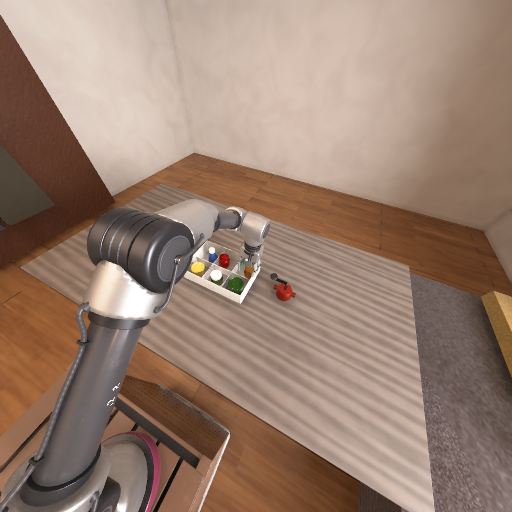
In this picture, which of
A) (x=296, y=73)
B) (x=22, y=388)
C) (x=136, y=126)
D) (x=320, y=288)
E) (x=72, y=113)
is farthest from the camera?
(x=136, y=126)

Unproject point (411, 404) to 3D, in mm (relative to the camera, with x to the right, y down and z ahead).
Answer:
(507, 484, 596)

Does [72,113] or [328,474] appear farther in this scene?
[72,113]

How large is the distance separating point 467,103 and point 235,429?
3506 millimetres

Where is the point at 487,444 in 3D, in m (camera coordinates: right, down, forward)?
(0.968, 0.788, 0.764)

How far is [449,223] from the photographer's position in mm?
2560

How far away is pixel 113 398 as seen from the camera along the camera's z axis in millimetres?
261

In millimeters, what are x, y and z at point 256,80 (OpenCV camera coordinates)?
(7, -2345, 2443)

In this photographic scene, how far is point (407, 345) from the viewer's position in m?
0.715

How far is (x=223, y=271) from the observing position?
0.864 meters

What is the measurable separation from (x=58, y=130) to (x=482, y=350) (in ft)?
11.800

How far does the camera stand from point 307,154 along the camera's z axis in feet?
9.148

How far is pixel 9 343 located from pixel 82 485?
1.928 metres

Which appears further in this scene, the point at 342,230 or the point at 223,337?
the point at 342,230

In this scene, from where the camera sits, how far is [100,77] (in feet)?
6.593

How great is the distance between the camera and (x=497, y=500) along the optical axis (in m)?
0.669

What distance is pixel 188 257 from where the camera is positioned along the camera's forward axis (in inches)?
11.82

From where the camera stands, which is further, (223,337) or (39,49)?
(39,49)

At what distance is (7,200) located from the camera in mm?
1540

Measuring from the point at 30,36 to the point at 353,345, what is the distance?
3248 mm

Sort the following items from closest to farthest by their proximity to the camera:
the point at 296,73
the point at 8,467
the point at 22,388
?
the point at 8,467 → the point at 22,388 → the point at 296,73

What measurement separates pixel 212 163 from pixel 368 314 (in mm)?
3491

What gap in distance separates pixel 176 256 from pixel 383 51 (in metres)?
2.956
